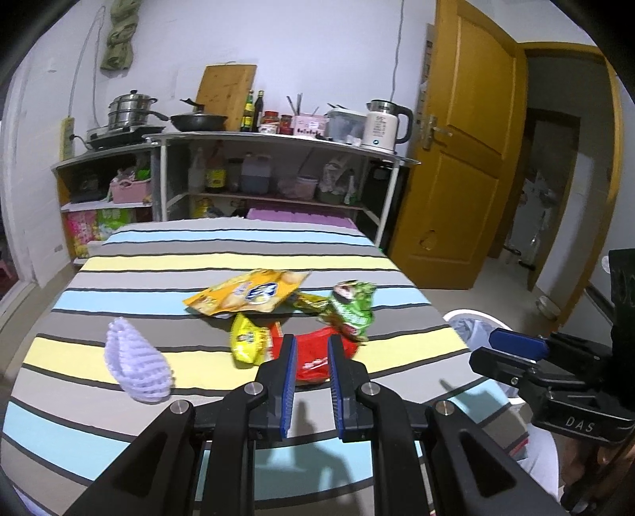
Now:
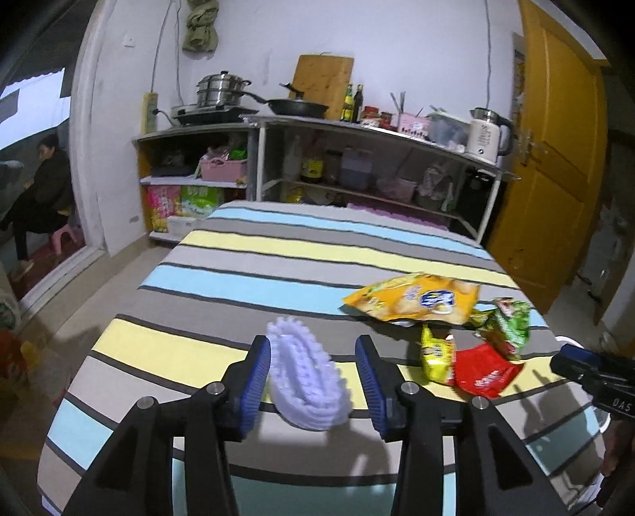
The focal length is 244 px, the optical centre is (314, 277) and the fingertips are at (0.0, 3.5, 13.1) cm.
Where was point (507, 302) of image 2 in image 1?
[348, 285]
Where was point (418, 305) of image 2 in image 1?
[243, 299]
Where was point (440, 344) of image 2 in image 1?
[254, 331]
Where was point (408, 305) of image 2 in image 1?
[235, 300]
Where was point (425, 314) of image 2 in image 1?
[242, 306]
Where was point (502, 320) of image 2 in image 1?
[337, 303]
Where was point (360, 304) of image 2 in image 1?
[195, 303]
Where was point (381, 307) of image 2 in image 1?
[212, 304]
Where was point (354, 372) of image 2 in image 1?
[181, 360]
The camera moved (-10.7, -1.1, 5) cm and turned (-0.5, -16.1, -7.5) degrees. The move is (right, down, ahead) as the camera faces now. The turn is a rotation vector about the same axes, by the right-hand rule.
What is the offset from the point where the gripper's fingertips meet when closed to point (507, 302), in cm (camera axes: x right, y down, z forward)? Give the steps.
Match in image 1: (348, 285)
Lens distortion: too large to triangulate
Estimated depth ≈ 21.3 cm
Right of the camera ≈ 22.0 cm
Down from the camera ≈ 2.8 cm
From the fingertips = (right, down, depth) - fingertips = (22.0, 2.8, 21.3) - (0.0, 3.5, 13.1) = (22.0, -0.7, 8.2) cm
Between the fingers? no
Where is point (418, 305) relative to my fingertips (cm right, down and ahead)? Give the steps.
Match in image 1: (243, 299)
Lens distortion: too large to triangulate
Estimated depth ≈ 22.0 cm
Right of the camera ≈ 10.0 cm
Down from the camera ≈ 2.7 cm
From the fingertips = (right, down, depth) - fingertips = (10.0, 2.7, 22.0) - (0.0, 3.5, 13.1) = (10.0, -0.8, 8.9) cm
Between the fingers? no
